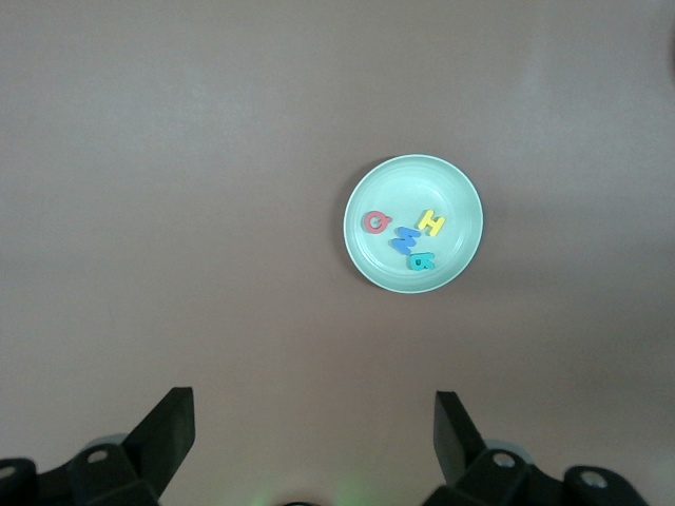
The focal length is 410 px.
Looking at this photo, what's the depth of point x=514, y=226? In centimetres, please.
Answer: 61.3 cm
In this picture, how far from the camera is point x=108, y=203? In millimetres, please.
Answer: 578 mm
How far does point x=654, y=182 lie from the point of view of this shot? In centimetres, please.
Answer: 60.7 cm
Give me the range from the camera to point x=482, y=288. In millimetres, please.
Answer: 634 mm
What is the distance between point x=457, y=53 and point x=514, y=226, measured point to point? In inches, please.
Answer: 10.2 in
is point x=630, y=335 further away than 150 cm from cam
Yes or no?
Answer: No
